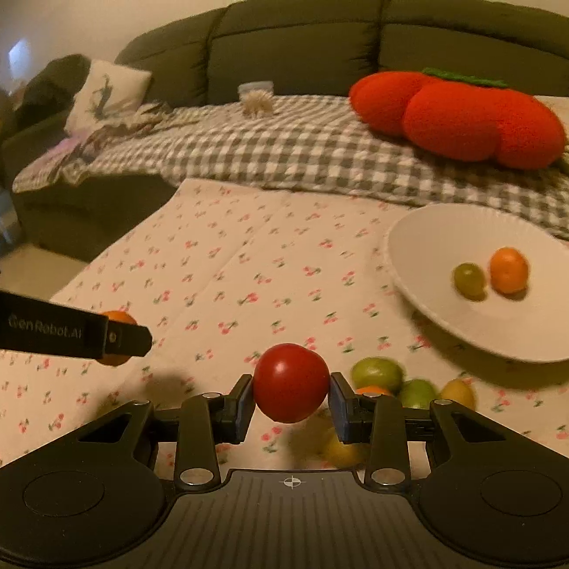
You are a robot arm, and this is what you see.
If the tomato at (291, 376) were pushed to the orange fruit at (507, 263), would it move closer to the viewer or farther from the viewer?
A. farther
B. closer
A. farther
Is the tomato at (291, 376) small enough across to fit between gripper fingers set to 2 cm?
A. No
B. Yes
A. No
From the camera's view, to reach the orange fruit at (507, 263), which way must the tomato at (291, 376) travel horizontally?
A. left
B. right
B. right
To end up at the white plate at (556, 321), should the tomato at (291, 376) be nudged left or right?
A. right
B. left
A. right
